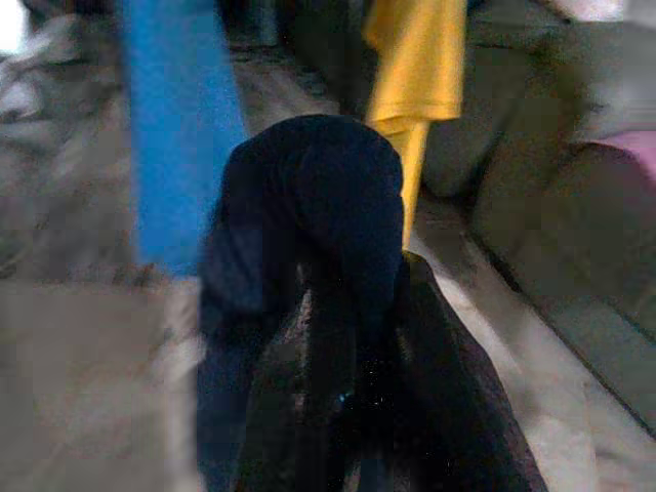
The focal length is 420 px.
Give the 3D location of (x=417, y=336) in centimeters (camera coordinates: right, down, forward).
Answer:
(1.3, 1.4, 6.3)

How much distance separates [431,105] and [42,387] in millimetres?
838

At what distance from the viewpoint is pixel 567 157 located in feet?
2.703

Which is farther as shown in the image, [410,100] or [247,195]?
[410,100]

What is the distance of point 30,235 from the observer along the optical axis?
0.894 meters

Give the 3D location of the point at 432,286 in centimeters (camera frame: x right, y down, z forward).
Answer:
(1.8, 0.7, 7.2)

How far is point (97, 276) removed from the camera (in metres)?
0.866

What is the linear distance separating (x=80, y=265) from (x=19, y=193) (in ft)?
0.896

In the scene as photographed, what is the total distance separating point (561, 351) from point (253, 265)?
3.314 ft

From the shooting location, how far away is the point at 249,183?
92 mm

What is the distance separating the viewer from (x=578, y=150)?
812 millimetres

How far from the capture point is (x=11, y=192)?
958mm

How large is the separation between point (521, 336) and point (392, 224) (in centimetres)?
97.2

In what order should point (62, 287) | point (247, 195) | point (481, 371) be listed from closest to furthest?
point (481, 371)
point (247, 195)
point (62, 287)

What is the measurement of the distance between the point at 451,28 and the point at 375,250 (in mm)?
537

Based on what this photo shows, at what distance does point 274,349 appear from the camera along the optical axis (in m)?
0.064

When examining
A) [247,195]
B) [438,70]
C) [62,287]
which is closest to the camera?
[247,195]

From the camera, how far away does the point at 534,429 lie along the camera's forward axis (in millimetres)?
793

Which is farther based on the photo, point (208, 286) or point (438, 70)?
point (438, 70)

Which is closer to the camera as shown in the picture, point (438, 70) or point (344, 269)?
point (344, 269)

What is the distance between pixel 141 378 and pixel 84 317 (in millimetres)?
176

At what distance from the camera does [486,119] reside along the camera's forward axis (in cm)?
93.7

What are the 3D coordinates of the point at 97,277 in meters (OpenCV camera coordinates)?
(-0.491, 0.066, 0.866)
